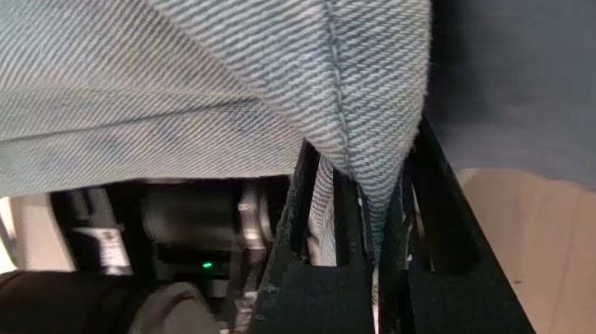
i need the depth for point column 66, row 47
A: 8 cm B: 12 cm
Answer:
B
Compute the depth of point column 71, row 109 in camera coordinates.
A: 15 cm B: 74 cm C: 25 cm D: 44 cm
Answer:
A
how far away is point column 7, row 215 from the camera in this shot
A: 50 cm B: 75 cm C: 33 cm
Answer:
B
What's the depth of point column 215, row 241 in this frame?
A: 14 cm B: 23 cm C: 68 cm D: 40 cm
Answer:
C
